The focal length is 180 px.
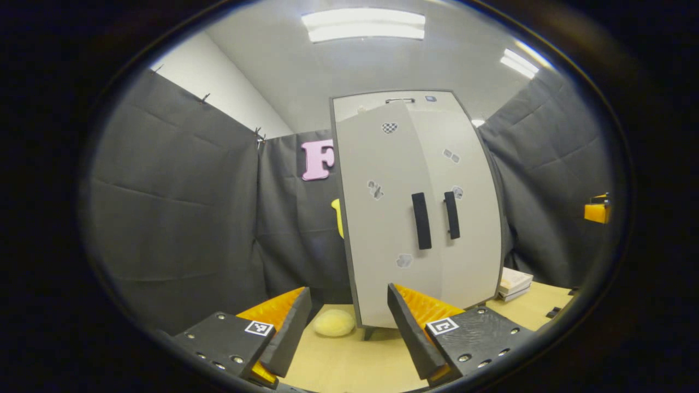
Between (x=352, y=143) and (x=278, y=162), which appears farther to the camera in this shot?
(x=278, y=162)

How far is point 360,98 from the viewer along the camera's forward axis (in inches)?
23.62

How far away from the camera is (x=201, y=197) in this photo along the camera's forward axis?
2.238ft

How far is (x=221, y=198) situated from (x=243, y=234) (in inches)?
11.49

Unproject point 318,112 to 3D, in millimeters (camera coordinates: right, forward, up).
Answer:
(-545, 2686, 1747)

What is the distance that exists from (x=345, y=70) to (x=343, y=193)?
224.3 centimetres

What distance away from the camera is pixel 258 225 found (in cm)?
107.0

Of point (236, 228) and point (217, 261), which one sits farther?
point (236, 228)

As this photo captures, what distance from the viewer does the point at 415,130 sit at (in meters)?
0.490

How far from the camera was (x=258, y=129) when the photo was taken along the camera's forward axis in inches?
52.20

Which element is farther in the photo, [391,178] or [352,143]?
[352,143]

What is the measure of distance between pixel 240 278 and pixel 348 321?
0.660 m

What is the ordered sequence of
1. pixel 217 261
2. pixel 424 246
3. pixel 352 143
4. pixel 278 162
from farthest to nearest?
1. pixel 278 162
2. pixel 217 261
3. pixel 352 143
4. pixel 424 246

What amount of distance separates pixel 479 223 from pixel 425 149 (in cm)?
31.7

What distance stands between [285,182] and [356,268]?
36.11 inches

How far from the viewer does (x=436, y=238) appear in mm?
423

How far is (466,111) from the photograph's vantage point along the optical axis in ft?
1.671

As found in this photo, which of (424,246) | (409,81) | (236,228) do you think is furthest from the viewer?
(409,81)

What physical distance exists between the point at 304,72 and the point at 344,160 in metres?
2.183

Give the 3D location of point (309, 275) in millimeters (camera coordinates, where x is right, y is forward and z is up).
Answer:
(-254, 1003, -551)

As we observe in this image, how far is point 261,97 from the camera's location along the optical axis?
6.496 feet

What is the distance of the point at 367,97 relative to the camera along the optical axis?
0.596 meters

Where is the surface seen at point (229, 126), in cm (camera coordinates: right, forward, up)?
(-86.2, 93.3, 59.4)
